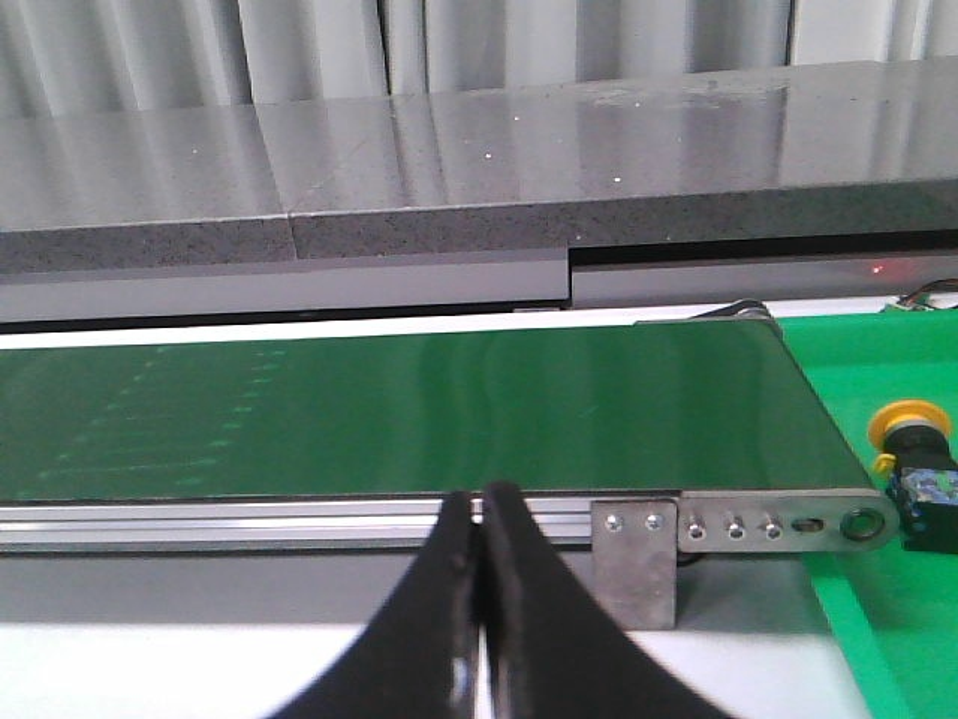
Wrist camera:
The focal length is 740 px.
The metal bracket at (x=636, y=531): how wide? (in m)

Just about 0.033 m.

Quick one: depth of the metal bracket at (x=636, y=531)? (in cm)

I'd estimate 29.7 cm.

